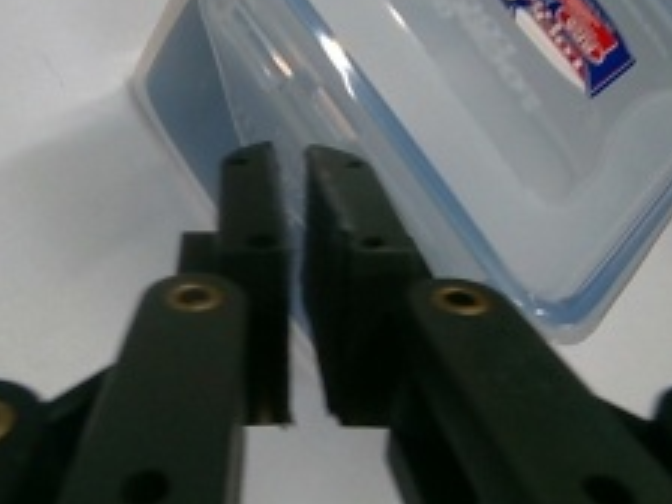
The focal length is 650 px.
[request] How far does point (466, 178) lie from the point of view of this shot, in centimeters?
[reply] approximately 13.9 cm
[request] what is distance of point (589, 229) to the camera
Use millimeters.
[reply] approximately 155 mm
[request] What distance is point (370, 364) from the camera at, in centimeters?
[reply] approximately 8.5 cm
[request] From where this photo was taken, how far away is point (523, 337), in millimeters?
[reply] approximately 72 mm
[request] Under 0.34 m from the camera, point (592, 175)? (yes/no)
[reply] yes
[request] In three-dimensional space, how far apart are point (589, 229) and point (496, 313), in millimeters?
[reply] approximately 89 mm
